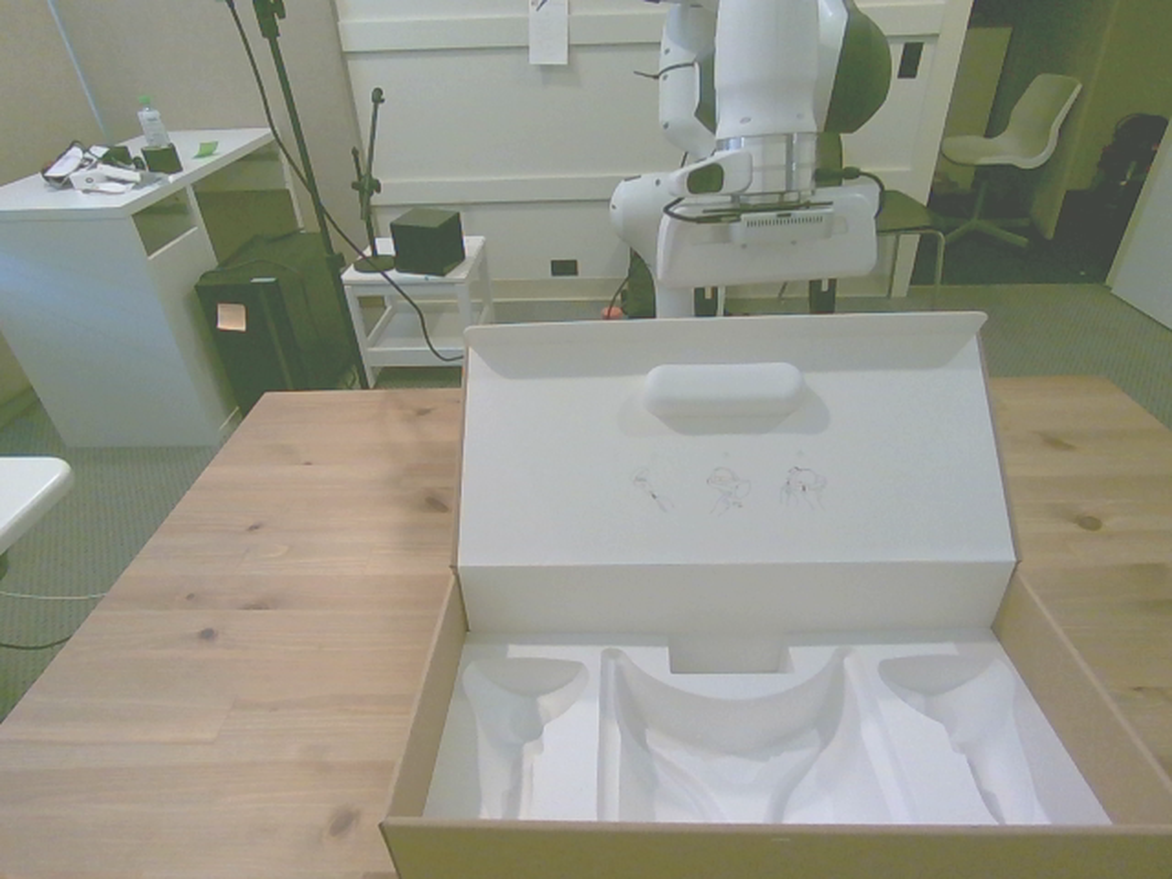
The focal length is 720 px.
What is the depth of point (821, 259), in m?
0.653
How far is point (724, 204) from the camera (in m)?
0.628
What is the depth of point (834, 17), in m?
0.682
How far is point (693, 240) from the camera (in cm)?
65.1
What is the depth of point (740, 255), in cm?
65.3
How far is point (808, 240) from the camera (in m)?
0.647
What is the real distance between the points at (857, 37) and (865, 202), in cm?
15.1
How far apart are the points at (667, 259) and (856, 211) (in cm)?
17.1
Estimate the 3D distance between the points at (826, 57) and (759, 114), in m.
0.118
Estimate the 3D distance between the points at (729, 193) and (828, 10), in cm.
24.8
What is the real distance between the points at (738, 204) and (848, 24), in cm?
19.9
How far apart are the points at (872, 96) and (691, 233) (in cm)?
21.3
